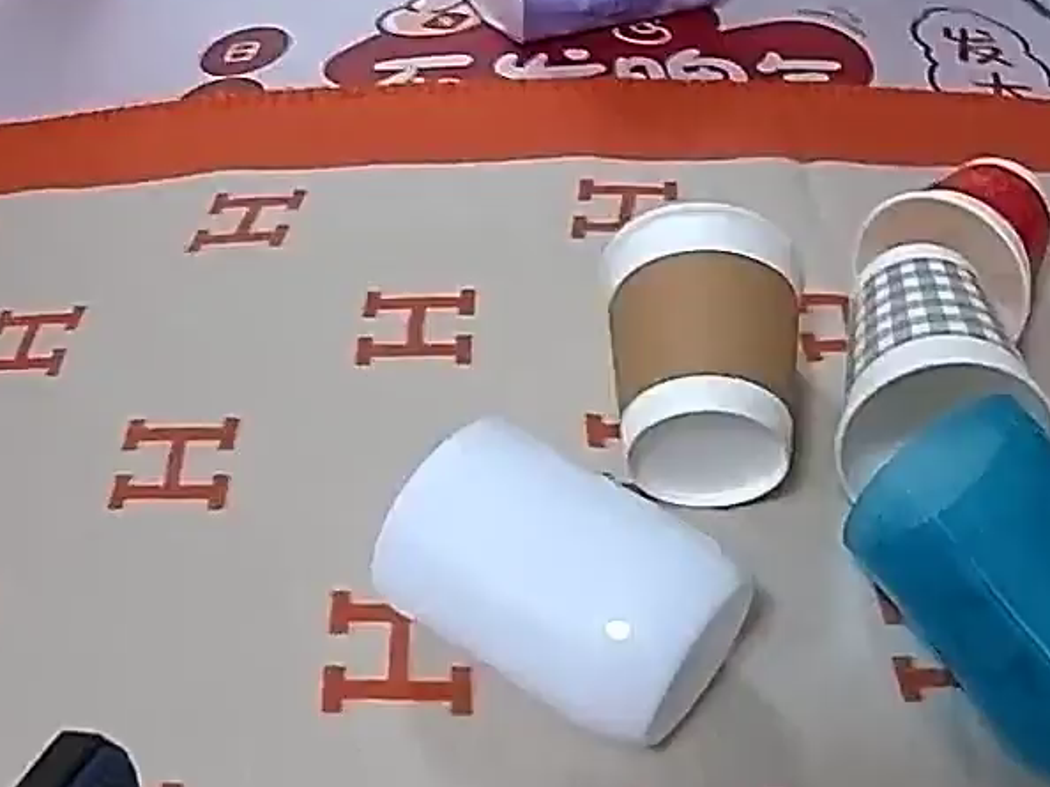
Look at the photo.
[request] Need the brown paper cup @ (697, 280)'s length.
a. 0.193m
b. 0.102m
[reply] b
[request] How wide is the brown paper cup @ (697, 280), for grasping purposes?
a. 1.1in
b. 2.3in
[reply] b
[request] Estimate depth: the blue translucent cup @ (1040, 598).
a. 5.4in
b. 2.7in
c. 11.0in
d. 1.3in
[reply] c
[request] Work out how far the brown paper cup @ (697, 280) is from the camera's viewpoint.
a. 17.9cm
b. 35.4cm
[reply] b
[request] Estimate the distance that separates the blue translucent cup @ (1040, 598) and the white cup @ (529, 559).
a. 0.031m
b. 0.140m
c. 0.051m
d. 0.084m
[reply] b
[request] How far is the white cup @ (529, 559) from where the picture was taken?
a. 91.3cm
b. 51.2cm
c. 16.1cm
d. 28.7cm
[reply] d
